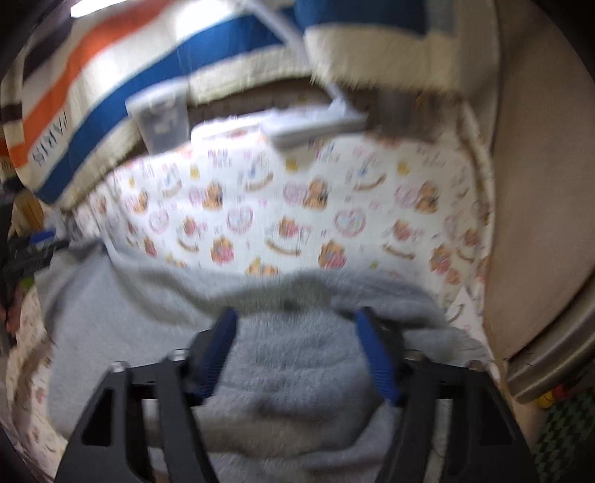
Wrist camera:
Operator: What's the camera's distance to the point at (449, 371)? Reply in plain English.
Robot: The depth of the point at (449, 371) is 6.3 centimeters.
Operator: From the camera, how far is the white desk lamp at (316, 123)? Reply in plain English.
Robot: The estimated depth of the white desk lamp at (316, 123) from the camera is 25.2 centimeters.
Operator: How far would I have to move to get from the point at (486, 256) to the white desk lamp at (316, 123) in a straight line? Reply in plain English.
Robot: The 3D distance between the point at (486, 256) and the white desk lamp at (316, 123) comes to 27.9 centimeters.
Operator: Order the point at (486, 256) and the point at (368, 349) by distance to the camera: which is closest? Reply in plain English.
Robot: Comparing the point at (486, 256) with the point at (368, 349), the nearer to the camera is the point at (368, 349).
Operator: What is the depth value of the point at (290, 239)? Reply in plain English.
Robot: From the viewpoint of this photo, the point at (290, 239) is 26.8 centimeters away.
Operator: What's the camera depth reading for the point at (219, 187)? Reply in plain English.
Robot: The camera sees the point at (219, 187) at a depth of 28.2 centimeters.
Operator: What's the z-distance of the point at (430, 290) from the camera? Reply in plain English.
Robot: The point at (430, 290) has a depth from the camera of 25.0 centimeters.
Operator: Estimate depth: the point at (366, 339). Reply in plain English.
Robot: Measured from the camera, the point at (366, 339) is 9.6 centimeters away.
